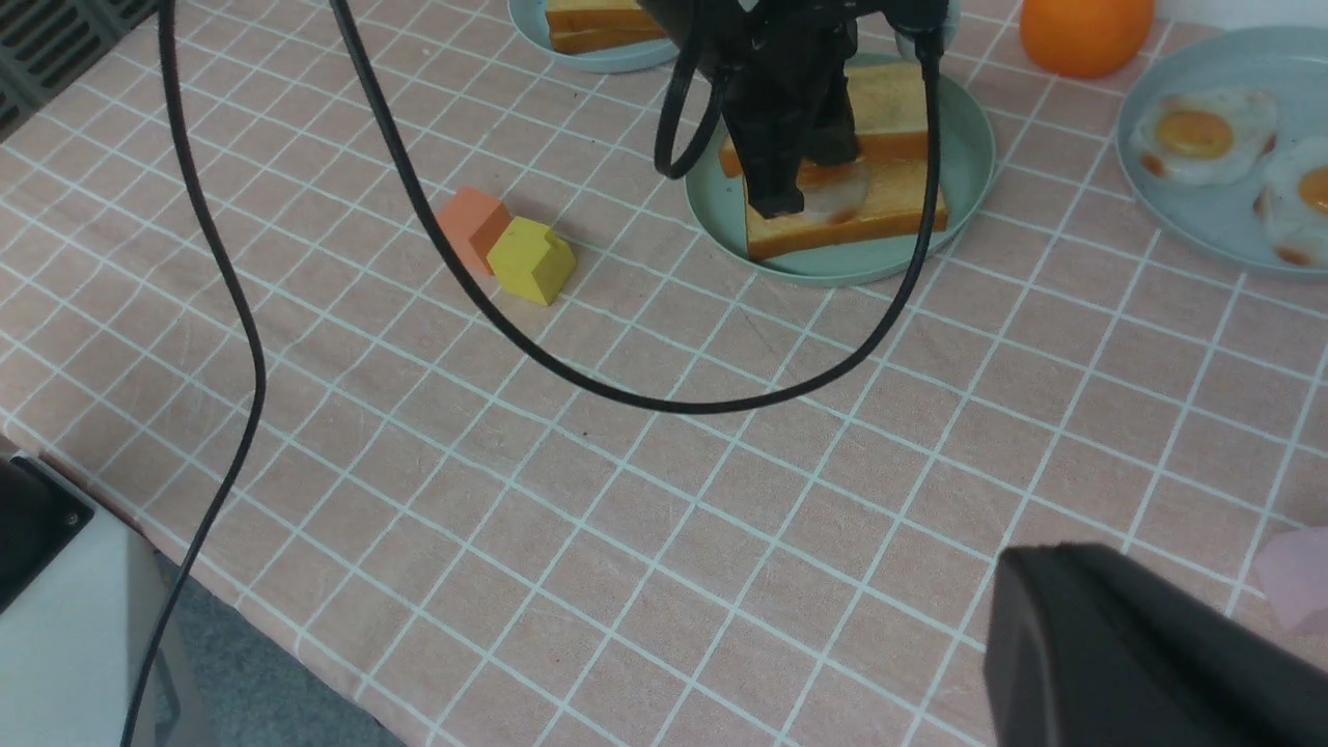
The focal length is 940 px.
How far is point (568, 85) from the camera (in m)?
0.673
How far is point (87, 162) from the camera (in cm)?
72.7
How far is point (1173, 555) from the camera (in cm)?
43.9
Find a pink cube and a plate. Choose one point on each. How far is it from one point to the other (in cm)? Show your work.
Pink cube: at (1293, 558), depth ≈ 39.5 cm
Plate: at (855, 263), depth ≈ 55.6 cm
Difference in the image plane ≈ 21.2 cm
Depth difference = 55.6 − 39.5 = 16.1 cm
Straight-line distance = √(difference in the image plane² + depth difference²) = √(21.2² + 16.1²) = 26.6 cm
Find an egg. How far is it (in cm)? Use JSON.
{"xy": [1206, 133], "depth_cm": 56.1}
